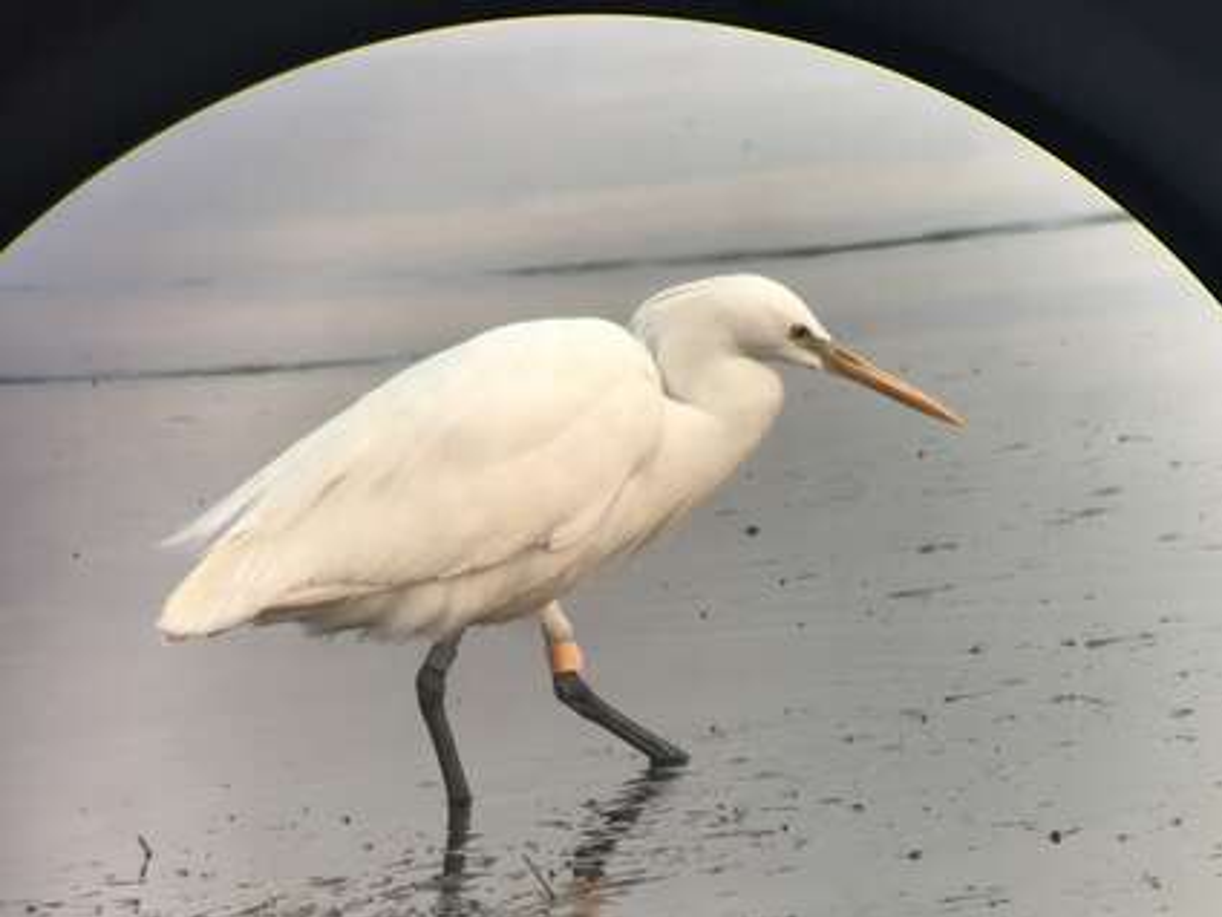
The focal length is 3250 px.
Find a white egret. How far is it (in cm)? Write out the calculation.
Position in the image: (511, 483)
Opposite edges: (165, 632), (828, 338)
Apparent size = sqrt((828 - 165)**2 + (632 - 338)**2) = 725 px
Real size ~ 40.0 cm
Depth = focal length * real size / apparent size = 3250 * 40.0 / 725 = 179.3 cm
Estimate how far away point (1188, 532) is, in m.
1.587
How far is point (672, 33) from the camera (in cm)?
147.7
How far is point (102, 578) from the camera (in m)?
1.537
